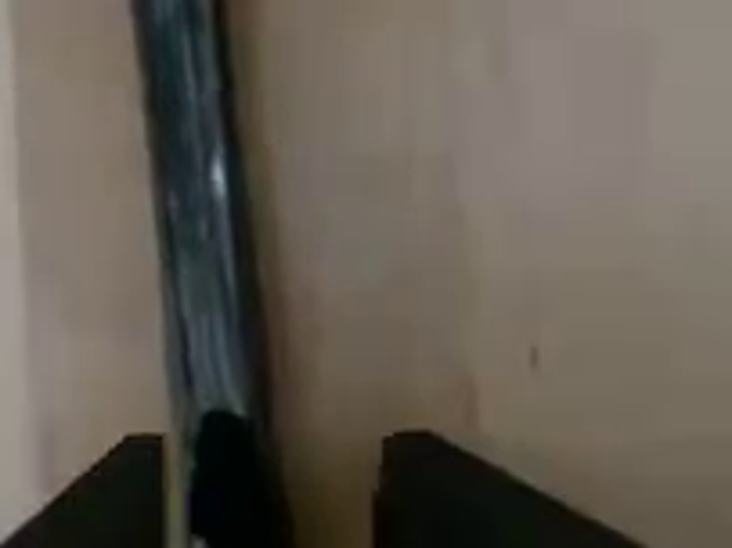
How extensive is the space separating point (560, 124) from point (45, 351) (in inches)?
1.64

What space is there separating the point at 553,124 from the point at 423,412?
0.023m

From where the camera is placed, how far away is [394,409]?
0.084m

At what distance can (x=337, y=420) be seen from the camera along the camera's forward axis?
8.5cm

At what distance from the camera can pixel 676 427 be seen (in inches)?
3.39

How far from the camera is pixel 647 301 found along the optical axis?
86mm

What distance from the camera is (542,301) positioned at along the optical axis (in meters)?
0.086

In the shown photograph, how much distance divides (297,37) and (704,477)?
4.2cm

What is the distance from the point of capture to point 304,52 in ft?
0.277

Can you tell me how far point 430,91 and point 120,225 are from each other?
25mm

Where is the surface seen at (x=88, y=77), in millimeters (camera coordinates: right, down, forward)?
(-21, -15, 87)

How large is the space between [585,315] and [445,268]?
0.035 feet

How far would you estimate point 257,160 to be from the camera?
0.085 m

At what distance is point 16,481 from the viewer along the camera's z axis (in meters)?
0.089

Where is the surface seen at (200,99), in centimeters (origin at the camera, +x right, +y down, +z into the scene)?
(-1.2, -1.3, 8.5)

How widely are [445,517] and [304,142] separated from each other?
2.9 centimetres

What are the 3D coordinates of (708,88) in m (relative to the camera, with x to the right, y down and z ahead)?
(0.023, -0.013, 0.085)

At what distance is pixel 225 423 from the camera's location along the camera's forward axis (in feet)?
0.281
